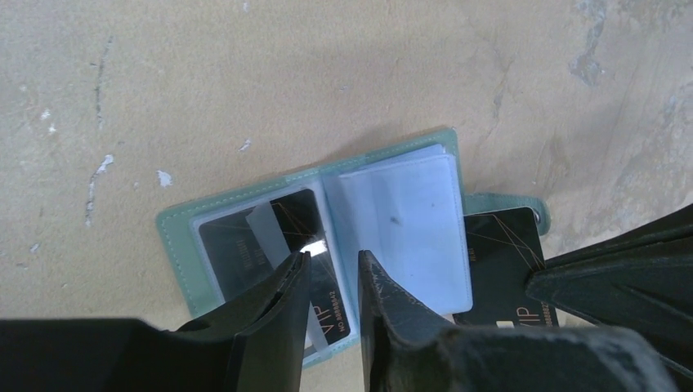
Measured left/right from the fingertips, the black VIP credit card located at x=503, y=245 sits 0.08 m to the right.
